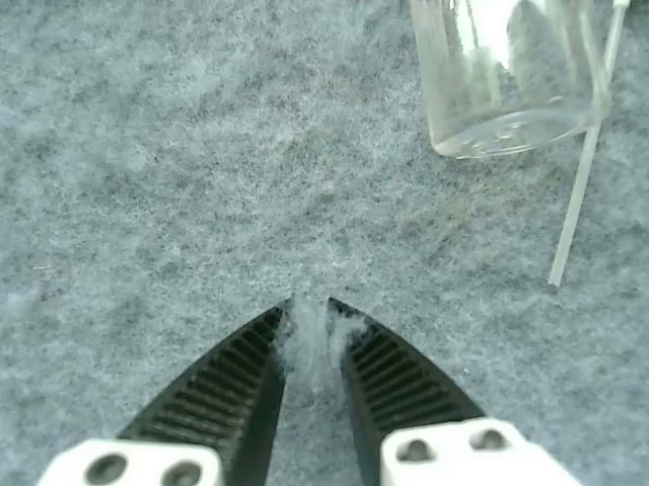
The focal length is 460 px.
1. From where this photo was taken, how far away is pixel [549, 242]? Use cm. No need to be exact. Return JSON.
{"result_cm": 13}
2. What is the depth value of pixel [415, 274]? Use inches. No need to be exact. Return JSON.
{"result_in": 5}
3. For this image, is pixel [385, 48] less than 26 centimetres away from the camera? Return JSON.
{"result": true}
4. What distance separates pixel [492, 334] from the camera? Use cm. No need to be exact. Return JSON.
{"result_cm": 13}
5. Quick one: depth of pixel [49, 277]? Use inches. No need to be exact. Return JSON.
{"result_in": 6}
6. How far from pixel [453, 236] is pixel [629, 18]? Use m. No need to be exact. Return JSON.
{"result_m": 0.08}
